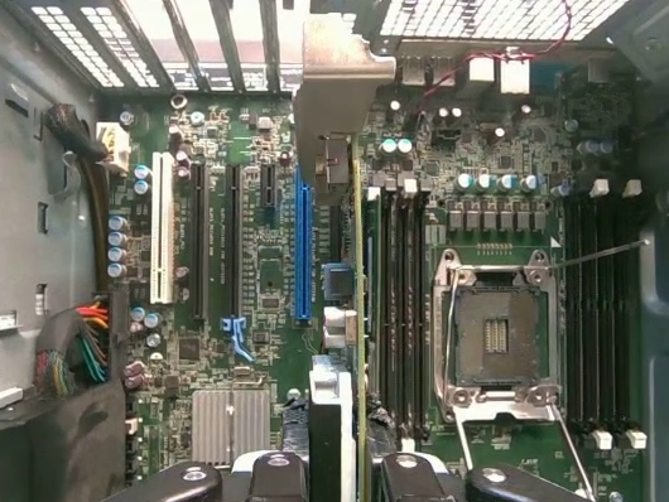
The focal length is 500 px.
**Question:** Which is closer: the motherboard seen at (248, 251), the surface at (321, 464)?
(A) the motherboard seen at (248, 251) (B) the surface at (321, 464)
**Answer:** (B)

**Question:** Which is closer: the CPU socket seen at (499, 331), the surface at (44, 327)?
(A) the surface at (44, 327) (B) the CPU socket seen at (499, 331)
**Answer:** (A)

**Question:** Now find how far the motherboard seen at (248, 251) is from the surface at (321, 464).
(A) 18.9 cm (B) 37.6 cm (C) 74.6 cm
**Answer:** (A)

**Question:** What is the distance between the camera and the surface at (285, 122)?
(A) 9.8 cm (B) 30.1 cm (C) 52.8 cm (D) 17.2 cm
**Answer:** (B)

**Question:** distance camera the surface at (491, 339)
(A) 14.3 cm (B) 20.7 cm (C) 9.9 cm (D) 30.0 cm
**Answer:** (D)

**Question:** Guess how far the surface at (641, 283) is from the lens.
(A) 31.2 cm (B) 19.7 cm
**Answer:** (A)

